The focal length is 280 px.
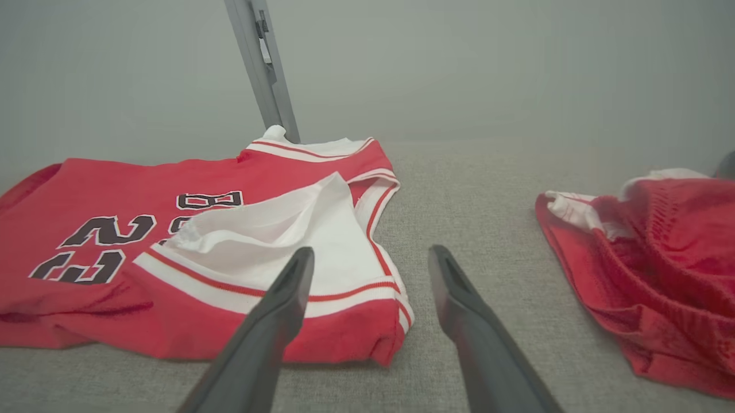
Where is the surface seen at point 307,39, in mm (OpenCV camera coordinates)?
(-114, -361, 537)

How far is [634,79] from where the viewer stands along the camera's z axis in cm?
51.4

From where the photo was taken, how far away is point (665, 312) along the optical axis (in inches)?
4.90

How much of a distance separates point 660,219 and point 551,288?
0.07m

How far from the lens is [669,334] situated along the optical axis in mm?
123

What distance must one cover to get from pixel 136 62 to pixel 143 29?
0.240 ft

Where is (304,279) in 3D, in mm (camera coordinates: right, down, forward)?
(-21, 17, 93)

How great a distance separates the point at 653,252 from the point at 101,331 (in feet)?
1.00

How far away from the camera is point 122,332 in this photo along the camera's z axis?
0.15 m

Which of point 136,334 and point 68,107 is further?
point 68,107

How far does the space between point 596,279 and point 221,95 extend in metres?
0.71

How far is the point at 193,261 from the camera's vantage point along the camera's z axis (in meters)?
0.16

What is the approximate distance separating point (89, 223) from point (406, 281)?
289 mm

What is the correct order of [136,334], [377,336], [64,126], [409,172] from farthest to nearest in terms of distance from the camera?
[64,126] → [409,172] → [136,334] → [377,336]

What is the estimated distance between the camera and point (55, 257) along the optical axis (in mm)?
217

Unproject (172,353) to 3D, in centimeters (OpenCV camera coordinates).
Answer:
(-10.2, 6.6, 14.5)

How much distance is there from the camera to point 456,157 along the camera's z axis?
31.3 cm

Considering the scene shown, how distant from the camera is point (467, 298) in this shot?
80 mm

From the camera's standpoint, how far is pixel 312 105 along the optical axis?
2.020ft

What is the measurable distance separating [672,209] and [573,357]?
0.339 feet

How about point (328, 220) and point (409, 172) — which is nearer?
point (328, 220)

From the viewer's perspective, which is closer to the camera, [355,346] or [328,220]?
[355,346]

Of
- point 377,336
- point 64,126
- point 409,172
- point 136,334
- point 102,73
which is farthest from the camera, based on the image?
point 64,126
